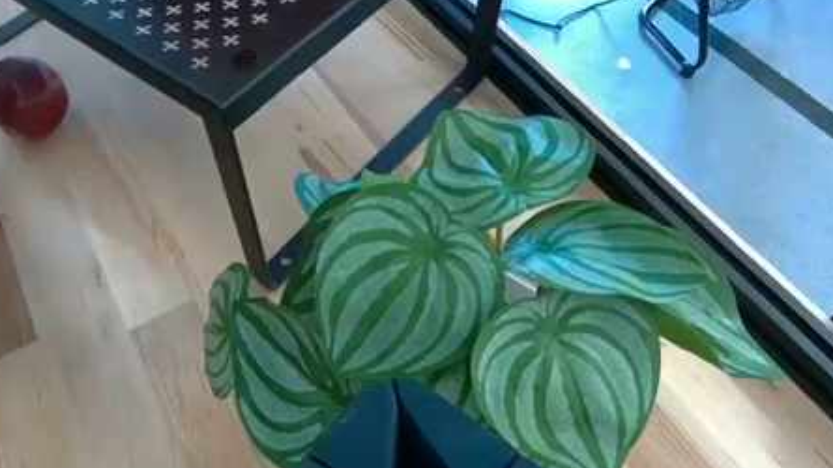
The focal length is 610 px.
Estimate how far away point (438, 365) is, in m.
0.180
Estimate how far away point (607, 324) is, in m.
0.175
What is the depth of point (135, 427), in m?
0.297
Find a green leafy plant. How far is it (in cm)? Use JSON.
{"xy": [395, 311], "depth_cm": 18.1}
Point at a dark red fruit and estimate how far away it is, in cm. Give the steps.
Location: (25, 96)
Edges: (13, 134), (37, 61)
Size in pixels = √((37 − 13)² + (134 − 61)²) = 77 px
Physical size ≈ 4.8 cm
Distance from the camera = focal length × physical size ÷ size in pixels = 610 × 4.8 ÷ 77 = 38.0 cm
